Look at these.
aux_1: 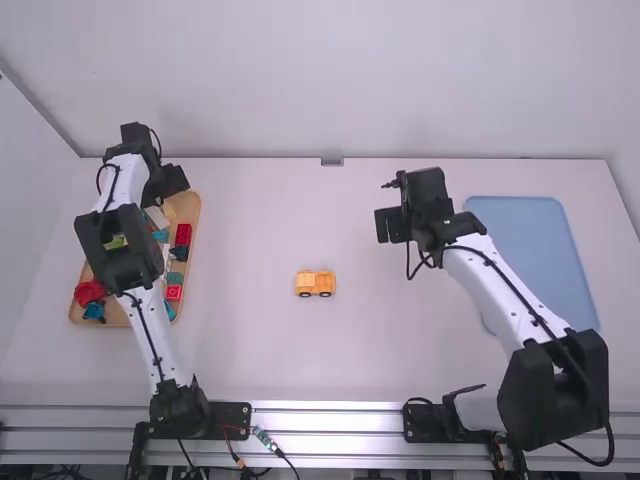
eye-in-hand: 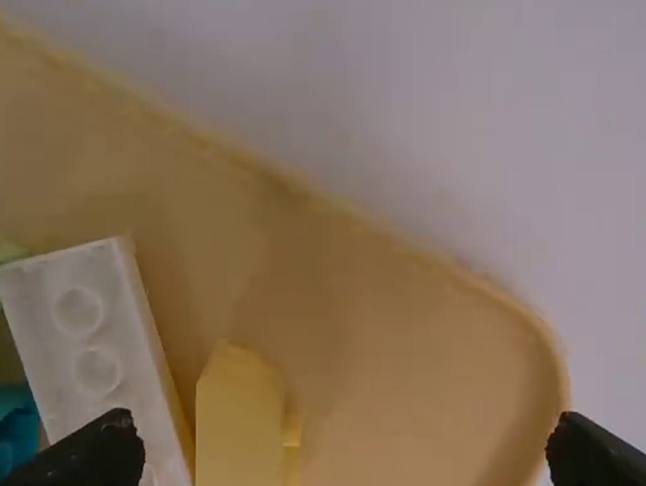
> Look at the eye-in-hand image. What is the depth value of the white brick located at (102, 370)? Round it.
Approximately 13 cm.
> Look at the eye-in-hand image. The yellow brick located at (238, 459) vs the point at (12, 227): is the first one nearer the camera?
Yep.
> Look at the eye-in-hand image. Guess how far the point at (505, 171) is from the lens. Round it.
Approximately 14 cm.
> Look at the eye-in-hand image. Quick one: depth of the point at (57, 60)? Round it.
Approximately 13 cm.
